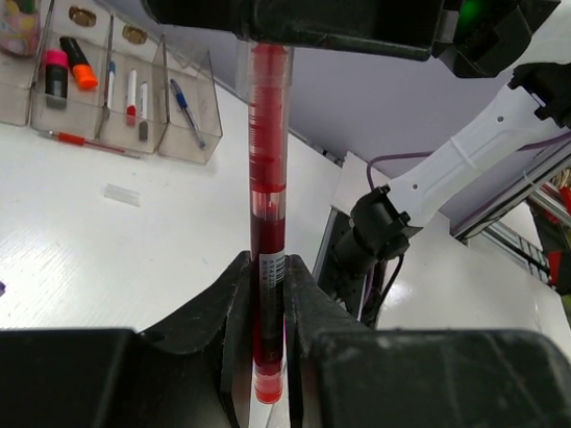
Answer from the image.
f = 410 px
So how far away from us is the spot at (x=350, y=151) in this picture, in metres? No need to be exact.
0.85 m.

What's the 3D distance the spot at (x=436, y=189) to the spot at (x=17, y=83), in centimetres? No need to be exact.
55 cm.

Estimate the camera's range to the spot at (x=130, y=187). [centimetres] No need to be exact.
52 cm.

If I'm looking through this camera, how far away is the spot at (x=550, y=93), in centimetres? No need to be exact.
41 cm.

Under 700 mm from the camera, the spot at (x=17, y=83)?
Yes.

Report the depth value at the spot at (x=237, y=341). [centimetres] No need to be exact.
9 cm.

